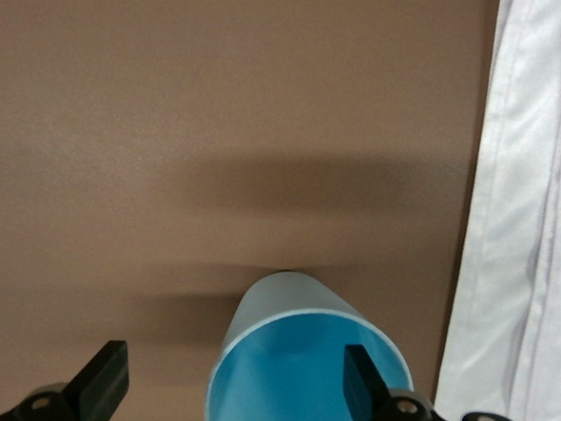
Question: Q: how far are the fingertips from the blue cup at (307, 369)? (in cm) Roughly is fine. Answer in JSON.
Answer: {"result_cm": 6}

